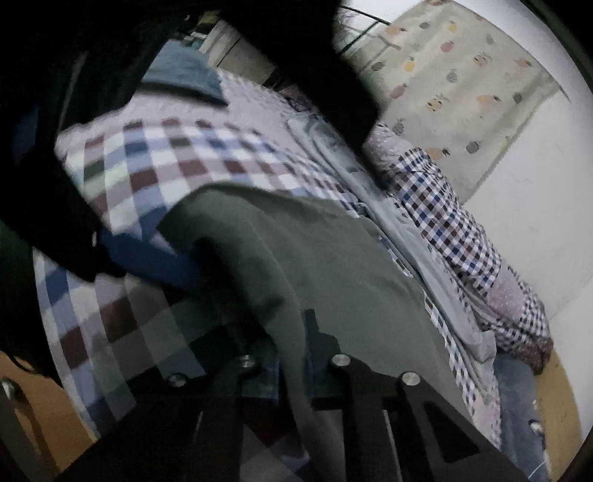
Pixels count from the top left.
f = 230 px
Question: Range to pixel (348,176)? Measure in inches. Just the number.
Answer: 19.5

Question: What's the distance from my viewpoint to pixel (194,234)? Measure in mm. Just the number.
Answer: 109

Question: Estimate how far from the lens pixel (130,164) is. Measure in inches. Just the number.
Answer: 6.3

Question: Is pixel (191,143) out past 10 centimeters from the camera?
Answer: Yes

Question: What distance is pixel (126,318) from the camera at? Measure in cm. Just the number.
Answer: 11.3

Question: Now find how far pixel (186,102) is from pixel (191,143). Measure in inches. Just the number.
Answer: 5.1

